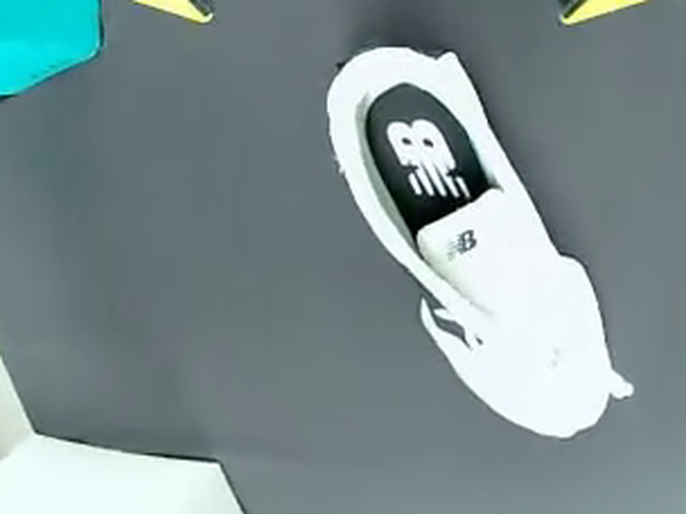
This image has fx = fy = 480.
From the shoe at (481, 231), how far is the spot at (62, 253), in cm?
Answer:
39.0
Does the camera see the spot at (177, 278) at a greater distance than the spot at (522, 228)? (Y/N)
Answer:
Y
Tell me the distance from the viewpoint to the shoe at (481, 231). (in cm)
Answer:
23.6
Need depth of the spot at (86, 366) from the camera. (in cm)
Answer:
44.5
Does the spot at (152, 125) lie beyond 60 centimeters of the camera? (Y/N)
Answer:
N
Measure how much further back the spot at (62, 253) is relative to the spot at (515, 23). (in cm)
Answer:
13.9
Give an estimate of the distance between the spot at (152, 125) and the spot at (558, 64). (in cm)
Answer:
30.9
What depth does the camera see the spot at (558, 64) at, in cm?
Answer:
27.3
